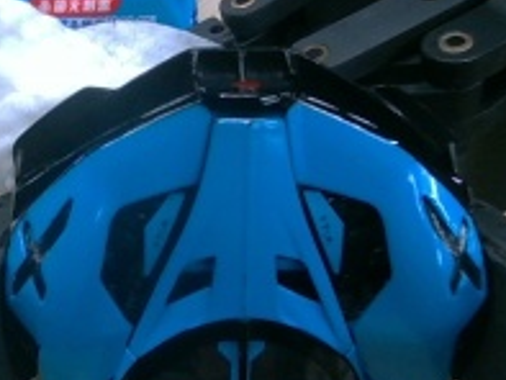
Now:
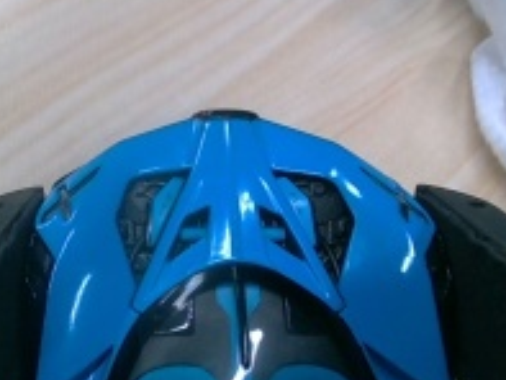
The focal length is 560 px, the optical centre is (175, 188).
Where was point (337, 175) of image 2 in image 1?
moved
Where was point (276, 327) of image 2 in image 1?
moved
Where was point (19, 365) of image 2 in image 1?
on the gripper
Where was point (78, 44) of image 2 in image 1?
out of view
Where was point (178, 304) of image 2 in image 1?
moved
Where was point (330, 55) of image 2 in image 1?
hidden
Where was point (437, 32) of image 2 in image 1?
hidden
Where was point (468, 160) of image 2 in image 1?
hidden
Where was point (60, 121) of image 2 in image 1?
out of view
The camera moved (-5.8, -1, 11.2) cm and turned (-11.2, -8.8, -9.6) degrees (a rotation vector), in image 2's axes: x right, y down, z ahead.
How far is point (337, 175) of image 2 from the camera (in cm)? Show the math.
Same point in image 1: it moved, so can't triangulate
Estimated depth ~ 8.2 cm
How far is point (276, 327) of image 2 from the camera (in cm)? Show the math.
Same point in image 1: it moved, so can't triangulate
Estimated depth ~ 7.0 cm
